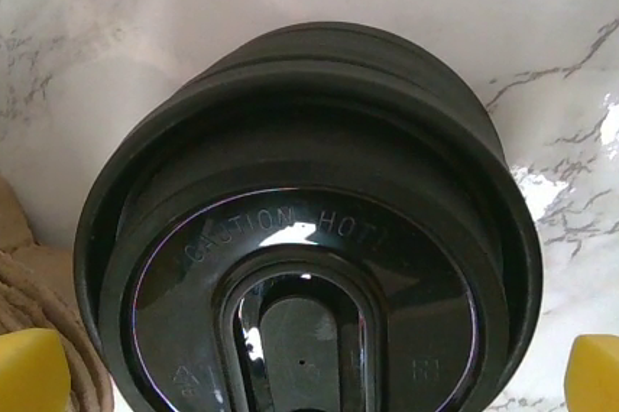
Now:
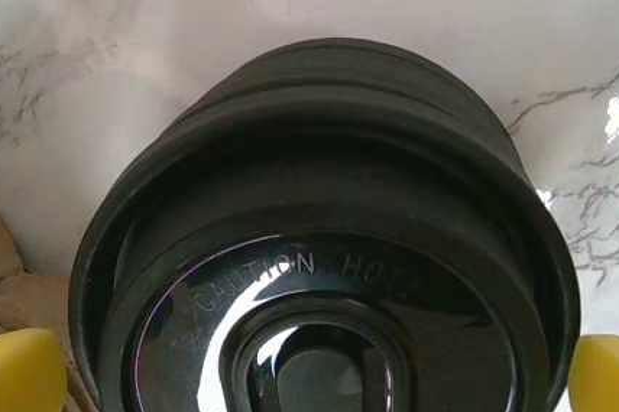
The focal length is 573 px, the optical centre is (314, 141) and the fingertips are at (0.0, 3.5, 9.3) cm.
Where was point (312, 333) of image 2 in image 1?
[292, 282]
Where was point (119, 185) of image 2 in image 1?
[120, 150]
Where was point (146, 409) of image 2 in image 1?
[143, 353]
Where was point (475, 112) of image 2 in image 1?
[451, 88]
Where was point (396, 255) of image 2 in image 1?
[368, 211]
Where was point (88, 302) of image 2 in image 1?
[91, 258]
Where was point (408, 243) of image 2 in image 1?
[377, 200]
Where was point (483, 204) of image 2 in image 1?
[450, 169]
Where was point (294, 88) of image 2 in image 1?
[281, 62]
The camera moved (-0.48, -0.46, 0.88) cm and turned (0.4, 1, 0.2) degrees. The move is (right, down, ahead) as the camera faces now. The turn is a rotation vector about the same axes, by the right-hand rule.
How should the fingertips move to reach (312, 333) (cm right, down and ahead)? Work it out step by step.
In image 1: (292, 282)
Lens distortion: small
Without the rotation = (292, 282) rotated by (-0.4, -1, -0.2) degrees = (282, 286)
Parallax in y = 286 - 333 = -47 px
Pixels from centre = 286 - 141 = 145 px
Depth = (focal length · move down - pixels from centre · move ahead) / parallax = (573 · (-0.46) - 145 · 0.88) / (-47) = (-263.58 - 127.6) / (-47) = -391.18 / (-47) = 8.3 cm
Right of the camera = (x - centre x) · depth / focal length = (312 - 314) · 8.3 / 573 = 0.0 cm
Down from the camera = (y - centre y) · depth / focal length = (333 - 141) · 8.3 / 573 = 2.8 cm
Offset = (right, down, depth) - fingertips = (0.0, 2.8, 8.3) - (0.0, 3.5, 9.3) = (0.0, -0.7, -1.0) cm
Between the fingers? maybe
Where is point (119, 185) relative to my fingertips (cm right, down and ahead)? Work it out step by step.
In image 1: (120, 150)
Lens distortion: small
Without the rotation = (120, 150) rotated by (-0.4, -1, -0.2) degrees = (109, 155)
Parallax in y = 155 - 185 = -30 px
Pixels from centre = 155 - 141 = 14 px
Depth = (focal length · move down - pixels from centre · move ahead) / parallax = (573 · (-0.46) - 14 · 0.88) / (-30) = (-263.58 - 12.32) / (-30) = -275.9 / (-30) = 9.2 cm
Right of the camera = (x - centre x) · depth / focal length = (119 - 314) · 9.2 / 573 = -3.1 cm
Down from the camera = (y - centre y) · depth / focal length = (185 - 141) · 9.2 / 573 = 0.7 cm
Offset = (right, down, depth) - fingertips = (-3.1, 0.7, 9.2) - (0.0, 3.5, 9.3) = (-3.1, -2.8, -0.1) cm
Between the fingers? no
